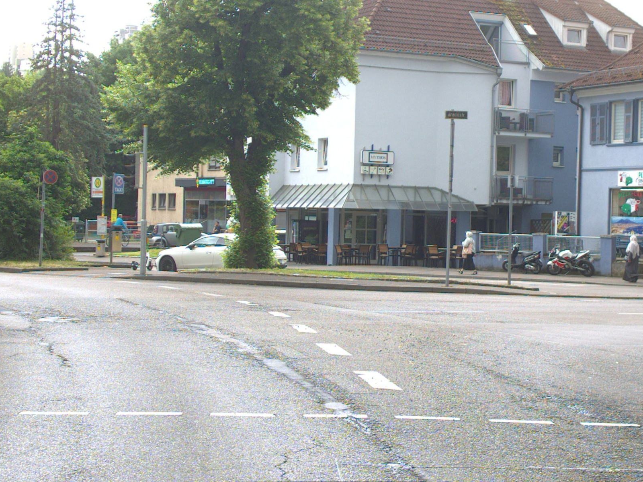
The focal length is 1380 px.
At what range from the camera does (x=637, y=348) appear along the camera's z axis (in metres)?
18.1

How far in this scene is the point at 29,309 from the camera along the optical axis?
21.9 meters

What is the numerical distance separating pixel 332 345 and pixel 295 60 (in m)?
18.7

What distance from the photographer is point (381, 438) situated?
31.6 feet

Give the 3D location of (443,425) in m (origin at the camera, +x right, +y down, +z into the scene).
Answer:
(0.91, 1.37, 10.30)

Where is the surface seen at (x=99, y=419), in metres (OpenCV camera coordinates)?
(-1.64, 1.30, 10.15)

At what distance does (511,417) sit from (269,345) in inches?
232

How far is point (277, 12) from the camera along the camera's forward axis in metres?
35.5

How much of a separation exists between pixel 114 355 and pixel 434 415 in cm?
515

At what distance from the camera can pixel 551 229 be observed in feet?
199

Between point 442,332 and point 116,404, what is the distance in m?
9.07

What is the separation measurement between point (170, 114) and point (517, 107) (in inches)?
997

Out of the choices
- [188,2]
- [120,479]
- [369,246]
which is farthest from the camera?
[369,246]

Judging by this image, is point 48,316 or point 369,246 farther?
point 369,246

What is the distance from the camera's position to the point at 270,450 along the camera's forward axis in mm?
8913

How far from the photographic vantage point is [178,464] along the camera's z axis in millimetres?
8469

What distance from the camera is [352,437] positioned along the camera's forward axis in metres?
9.52

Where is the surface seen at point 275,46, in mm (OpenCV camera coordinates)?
(-1266, -5279, 37573)

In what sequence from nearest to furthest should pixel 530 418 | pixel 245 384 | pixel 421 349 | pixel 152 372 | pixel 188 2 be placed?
pixel 530 418 → pixel 245 384 → pixel 152 372 → pixel 421 349 → pixel 188 2

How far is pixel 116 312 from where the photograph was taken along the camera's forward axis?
2165 cm

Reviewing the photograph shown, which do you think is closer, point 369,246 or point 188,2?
point 188,2

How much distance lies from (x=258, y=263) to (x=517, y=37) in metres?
27.5

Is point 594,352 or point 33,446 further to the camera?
point 594,352
